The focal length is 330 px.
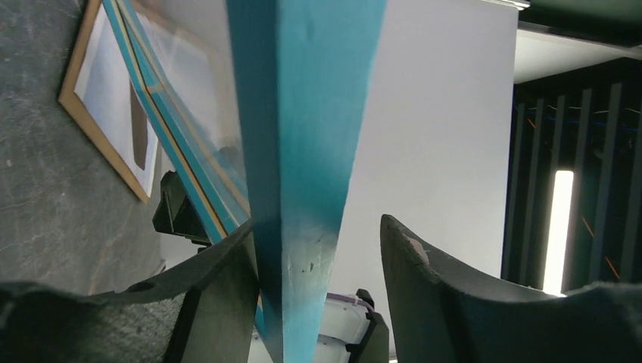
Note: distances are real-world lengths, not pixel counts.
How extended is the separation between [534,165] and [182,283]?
2.900 m

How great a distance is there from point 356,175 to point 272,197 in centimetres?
76.7

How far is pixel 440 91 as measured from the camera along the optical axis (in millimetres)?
890

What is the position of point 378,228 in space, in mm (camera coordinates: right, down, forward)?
(138, 121, 870)

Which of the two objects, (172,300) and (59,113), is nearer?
(172,300)

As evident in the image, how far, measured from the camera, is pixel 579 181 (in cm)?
211.8

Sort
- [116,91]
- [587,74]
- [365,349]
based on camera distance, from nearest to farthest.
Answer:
[116,91] < [365,349] < [587,74]

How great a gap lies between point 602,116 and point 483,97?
65.61 inches

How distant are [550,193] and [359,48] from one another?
9.381ft

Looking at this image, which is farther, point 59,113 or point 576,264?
point 576,264

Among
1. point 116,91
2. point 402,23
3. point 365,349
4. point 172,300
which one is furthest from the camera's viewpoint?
point 402,23

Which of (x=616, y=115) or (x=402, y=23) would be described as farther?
(x=616, y=115)

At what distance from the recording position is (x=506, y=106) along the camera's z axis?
958mm

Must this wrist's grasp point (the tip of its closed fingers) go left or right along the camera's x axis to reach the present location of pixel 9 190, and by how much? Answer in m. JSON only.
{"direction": "left", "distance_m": 0.233}

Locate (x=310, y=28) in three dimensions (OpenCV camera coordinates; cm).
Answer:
(-0.3, -2.5, 5.3)

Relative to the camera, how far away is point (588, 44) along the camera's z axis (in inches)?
72.13

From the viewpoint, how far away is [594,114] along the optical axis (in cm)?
200.1

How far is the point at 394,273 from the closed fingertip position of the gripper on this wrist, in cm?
4.5

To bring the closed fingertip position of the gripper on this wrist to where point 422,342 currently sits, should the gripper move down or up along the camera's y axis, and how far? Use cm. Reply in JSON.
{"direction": "down", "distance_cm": 2.3}

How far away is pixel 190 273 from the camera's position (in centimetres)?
8.4

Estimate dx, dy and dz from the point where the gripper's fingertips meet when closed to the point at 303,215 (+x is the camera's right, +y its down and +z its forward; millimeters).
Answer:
(-4, -10, -59)

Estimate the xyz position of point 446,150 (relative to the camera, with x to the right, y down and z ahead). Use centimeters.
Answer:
(33.3, -8.8, 90.7)

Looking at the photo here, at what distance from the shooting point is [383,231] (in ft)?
0.450

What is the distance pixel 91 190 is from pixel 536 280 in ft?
9.604

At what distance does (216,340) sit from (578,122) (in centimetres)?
271.3

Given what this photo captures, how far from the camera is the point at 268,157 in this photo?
0.073m

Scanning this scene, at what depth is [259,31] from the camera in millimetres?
54
